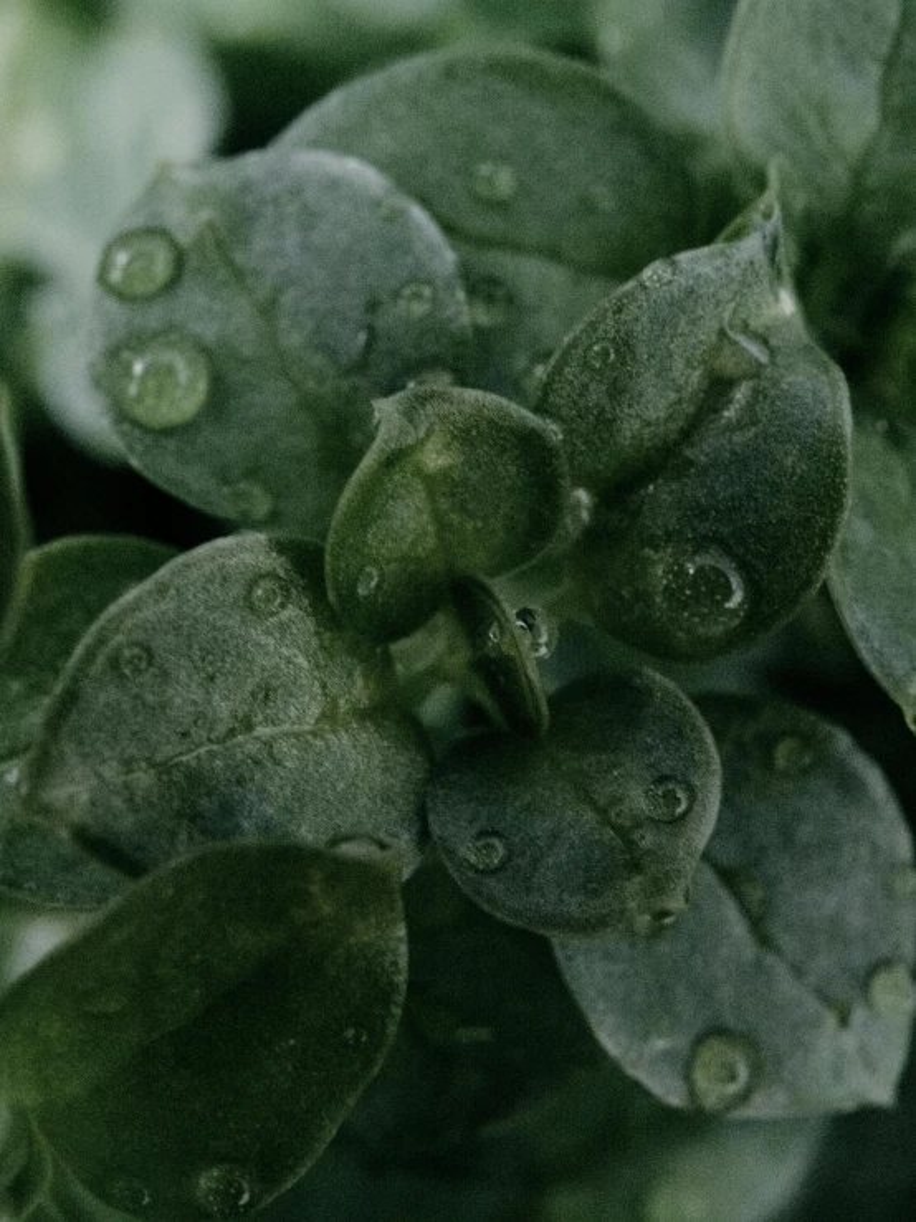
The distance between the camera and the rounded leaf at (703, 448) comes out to 9.3 centimetres.
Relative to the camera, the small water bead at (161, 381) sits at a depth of 10.2 centimetres.
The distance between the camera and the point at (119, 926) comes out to 8.6 centimetres.
